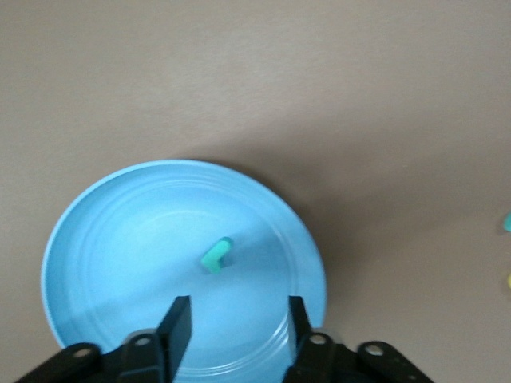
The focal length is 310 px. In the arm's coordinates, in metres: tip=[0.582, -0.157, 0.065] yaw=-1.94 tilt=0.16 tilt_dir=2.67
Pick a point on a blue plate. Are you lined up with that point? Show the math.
Blue plate: pixel (120, 256)
Spot straight below the gripper: (245, 258)
Error right in the image ≈ -0.091 m
Error up in the image ≈ 0.003 m
Image right, in the arm's axes = (cos(yaw), sin(yaw)) = (cos(-1.94), sin(-1.94)) = (-0.361, -0.933)
Image up, in the arm's axes = (-sin(yaw), cos(yaw)) = (0.933, -0.361)
Move = error right · image right + error up · image up = -0.091 · (-0.361, -0.933) + 0.003 · (0.933, -0.361) = (0.036, 0.084) m
Target = tip + move = (0.582, -0.157) + (0.036, 0.084) = (0.618, -0.073) m
Length of the move = √(0.036² + 0.084²) = 0.091 m
Lined up (within 0.02 m)? 0.091 ≥ 0.02, so no
